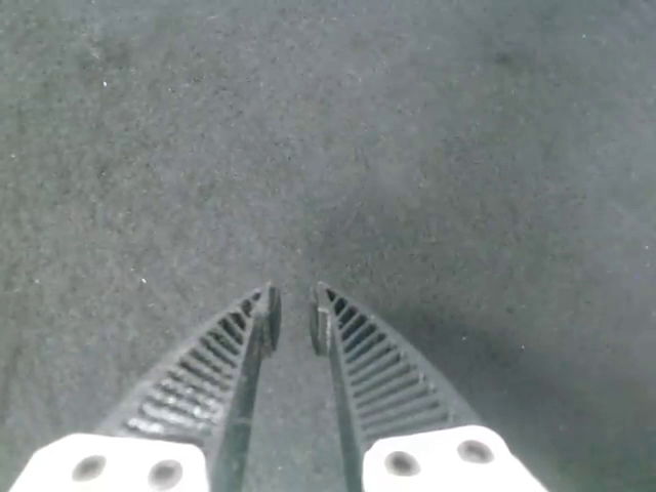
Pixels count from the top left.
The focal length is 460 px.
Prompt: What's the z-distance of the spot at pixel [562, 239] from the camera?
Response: 0.162 m

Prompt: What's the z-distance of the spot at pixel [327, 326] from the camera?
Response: 0.117 m

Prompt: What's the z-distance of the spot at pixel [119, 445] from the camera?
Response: 0.075 m

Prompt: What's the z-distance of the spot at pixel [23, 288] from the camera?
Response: 0.166 m

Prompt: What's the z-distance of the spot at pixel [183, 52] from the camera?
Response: 0.182 m

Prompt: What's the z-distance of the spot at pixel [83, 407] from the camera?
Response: 0.157 m

